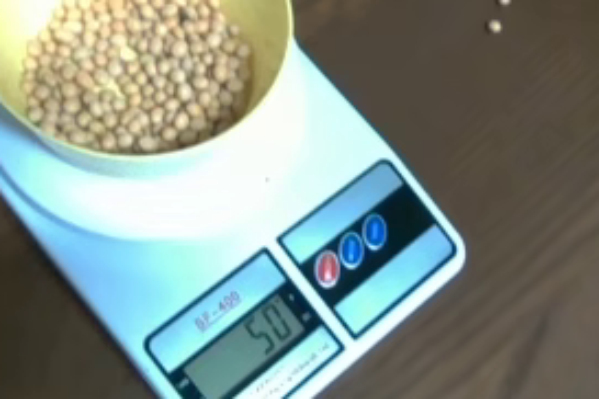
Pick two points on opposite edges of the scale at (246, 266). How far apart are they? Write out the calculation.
Real size ~ 15.0 cm
Opposite edges: (78, 293), (334, 89)
Size in pixels = sqrt((334 - 78)**2 + (293 - 89)**2) = 327 px
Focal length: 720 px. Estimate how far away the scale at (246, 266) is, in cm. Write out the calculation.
Depth = focal length * real size / size in pixels = 720 * 15.0 / 327 = 33.0 cm
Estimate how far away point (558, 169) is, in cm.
36.1
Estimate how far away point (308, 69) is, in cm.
33.3
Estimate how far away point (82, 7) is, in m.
0.299
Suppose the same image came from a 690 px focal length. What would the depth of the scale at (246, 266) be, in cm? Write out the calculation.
Depth = focal length * real size / size in pixels = 690 * 15.0 / 327 = 31.7 cm
